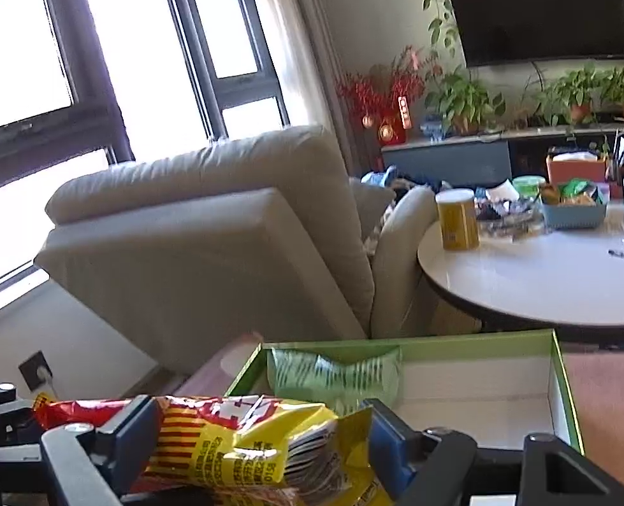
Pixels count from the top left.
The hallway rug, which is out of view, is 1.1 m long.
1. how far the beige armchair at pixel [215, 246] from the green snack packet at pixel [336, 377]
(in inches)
Approx. 12.1in
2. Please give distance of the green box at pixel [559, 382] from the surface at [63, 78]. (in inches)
Approx. 61.2in
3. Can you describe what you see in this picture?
A gripper holds a shiny red and yellow packet near an open green-edged box, with a reclined sofa seat, a round table and potted plants in a living room behind it.
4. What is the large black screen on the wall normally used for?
Watching shows and videos.
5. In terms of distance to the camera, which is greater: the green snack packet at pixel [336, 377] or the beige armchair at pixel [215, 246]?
The beige armchair
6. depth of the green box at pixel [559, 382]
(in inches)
Approx. 12.5in
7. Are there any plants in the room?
Yes, there are.
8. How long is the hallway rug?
The hallway rug is 1.1 m long.
